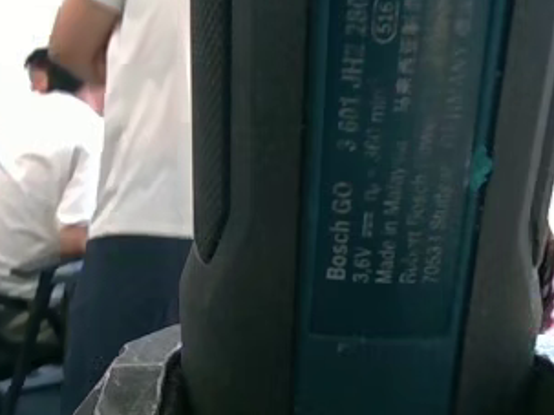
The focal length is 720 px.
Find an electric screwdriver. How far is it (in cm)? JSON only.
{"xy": [381, 86], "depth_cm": 5.8}
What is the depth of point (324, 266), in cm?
6.2
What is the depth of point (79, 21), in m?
1.101
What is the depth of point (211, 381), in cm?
7.1
